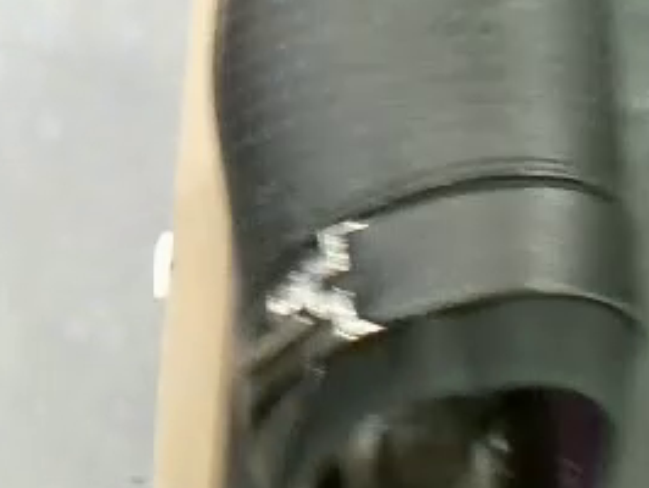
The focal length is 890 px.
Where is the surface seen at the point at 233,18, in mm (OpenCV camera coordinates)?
(-21, -53, 203)

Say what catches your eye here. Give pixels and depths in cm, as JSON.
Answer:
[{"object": "shoe", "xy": [428, 203], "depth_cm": 16.2}]

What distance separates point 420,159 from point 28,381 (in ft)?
3.640

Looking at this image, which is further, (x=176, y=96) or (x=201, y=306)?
(x=176, y=96)

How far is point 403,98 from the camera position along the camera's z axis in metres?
0.173

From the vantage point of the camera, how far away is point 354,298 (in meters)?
0.162

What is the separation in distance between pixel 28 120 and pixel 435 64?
3.683 feet

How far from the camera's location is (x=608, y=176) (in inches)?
6.76

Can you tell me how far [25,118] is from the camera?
119.7cm

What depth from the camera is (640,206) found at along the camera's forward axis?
0.245m

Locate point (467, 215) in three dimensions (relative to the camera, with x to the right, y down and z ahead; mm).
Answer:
(26, -5, 159)

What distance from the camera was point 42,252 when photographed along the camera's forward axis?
46.63 inches

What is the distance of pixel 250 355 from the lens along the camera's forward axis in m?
0.180

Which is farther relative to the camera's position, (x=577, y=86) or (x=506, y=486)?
(x=506, y=486)

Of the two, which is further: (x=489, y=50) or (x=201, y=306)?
(x=201, y=306)

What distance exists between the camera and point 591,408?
15.6 centimetres

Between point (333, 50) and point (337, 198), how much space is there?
3.3 cm

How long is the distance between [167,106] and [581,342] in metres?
1.114
